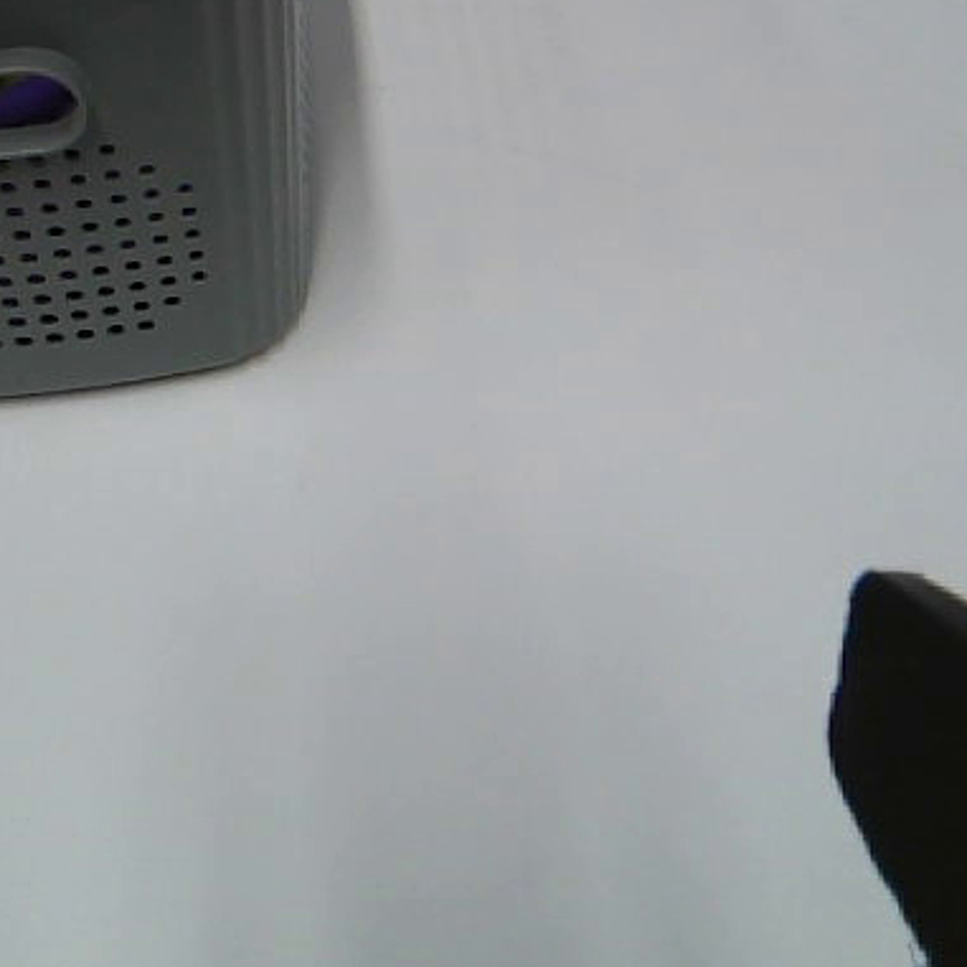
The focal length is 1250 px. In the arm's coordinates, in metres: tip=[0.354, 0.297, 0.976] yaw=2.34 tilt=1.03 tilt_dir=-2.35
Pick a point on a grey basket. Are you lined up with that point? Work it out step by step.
Grey basket: pixel (3, 163)
Spot straight below the gripper: below the picture
Gap right in the picture ≈ -0.095 m
Gap up in the picture ≈ 0.198 m
Picture right, in the arm's axes = (cos(yaw), sin(yaw)) = (cos(2.34), sin(2.34)) = (-0.696, 0.718)
Picture up, in the arm's axes = (-sin(yaw), cos(yaw)) = (-0.718, -0.696)
Move = gap right × picture right + gap up × picture up = -0.095 × (-0.696, 0.718) + 0.198 × (-0.718, -0.696) = (-0.076, -0.206) m
Goal = tip + move = (0.354, 0.297) + (-0.076, -0.206) = (0.278, 0.091) m
Length of the move = √((-0.076)² + (-0.206)²) = 0.220 m
Lined up (within 0.02 m)? 0.220 ≥ 0.02, so no
